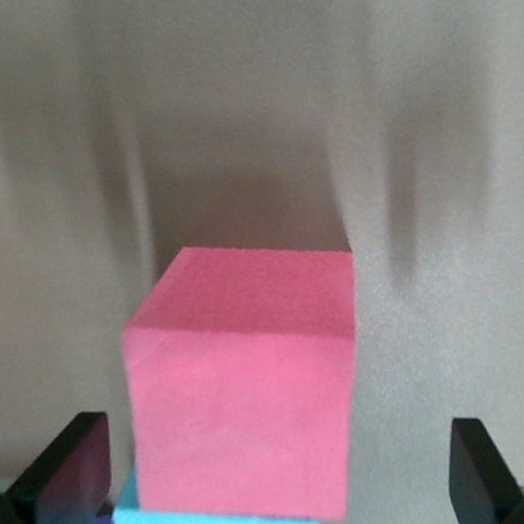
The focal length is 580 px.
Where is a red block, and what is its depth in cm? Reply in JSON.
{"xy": [241, 379], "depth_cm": 13.8}
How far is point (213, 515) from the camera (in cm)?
15.5
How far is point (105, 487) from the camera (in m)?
0.149
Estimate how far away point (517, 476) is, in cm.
23.0
